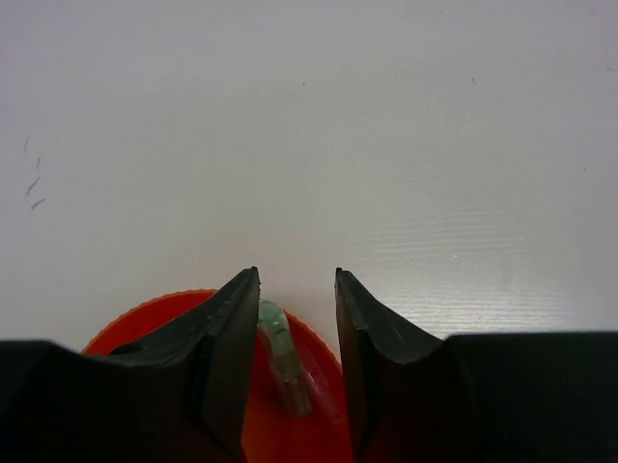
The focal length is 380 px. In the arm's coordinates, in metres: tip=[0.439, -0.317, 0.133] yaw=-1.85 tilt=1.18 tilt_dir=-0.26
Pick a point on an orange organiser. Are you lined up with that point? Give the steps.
Orange organiser: pixel (135, 323)
Going straight down, the gripper lands at: (311, 310)
Gap right in the image: about -0.084 m
Gap up in the image: about -0.014 m
Image right, in the arm's axes = (cos(yaw), sin(yaw)) = (cos(-1.85), sin(-1.85)) = (-0.276, -0.961)
Image up, in the arm's axes = (-sin(yaw), cos(yaw)) = (0.961, -0.276)
Move = gap right * image right + gap up * image up = -0.084 * (-0.276, -0.961) + (-0.014) * (0.961, -0.276) = (0.010, 0.085) m
Goal = tip + move = (0.439, -0.317) + (0.010, 0.085) = (0.449, -0.232) m
Length of the move = sqrt(0.010^2 + 0.085^2) = 0.086 m
Lined up (within 0.02 m)? 0.086 >= 0.02, so no
